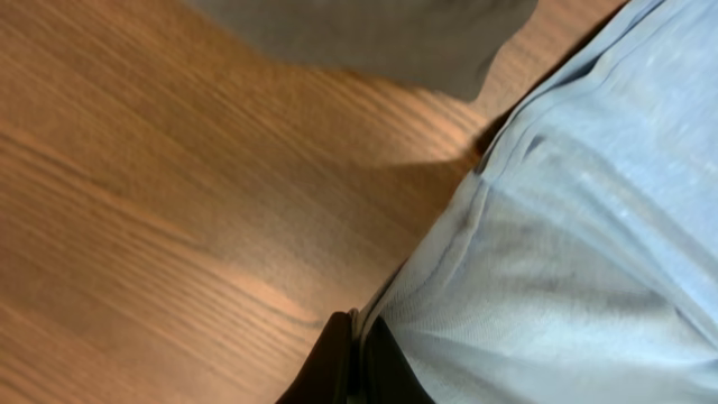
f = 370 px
[request] Please estimate how far the surface at (248, 128) lies from the surface at (490, 285). Answer in a sentence.
[reply] The distance of the surface at (248, 128) from the surface at (490, 285) is about 16.6 centimeters.
[request] The surface at (583, 125) — depth? Answer in a sentence.
[reply] Relative to the camera, the surface at (583, 125) sits at a depth of 19.2 centimeters.
[request] Report the depth value at the surface at (564, 122). Answer in a sentence.
[reply] Looking through the camera, the surface at (564, 122) is about 19.3 centimeters away.
[request] Is the surface at (565, 103) nearer than 26 centimeters to the camera or not? Write 1 for yes and 0 for no.
[reply] 1
